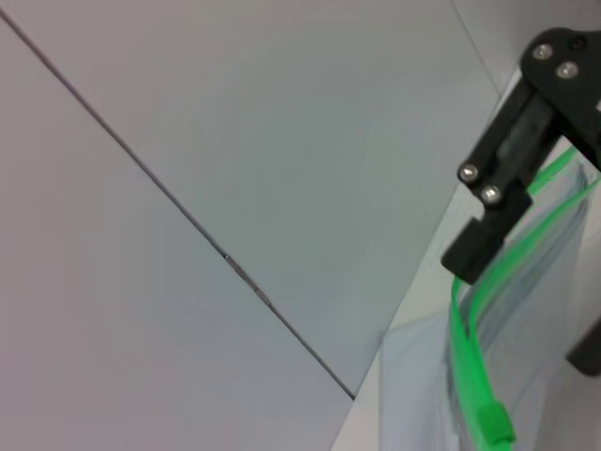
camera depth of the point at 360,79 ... 46.0 cm.
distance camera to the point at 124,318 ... 32.3 cm.
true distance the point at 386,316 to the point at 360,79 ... 19.4 cm.
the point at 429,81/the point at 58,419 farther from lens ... The point at 429,81.
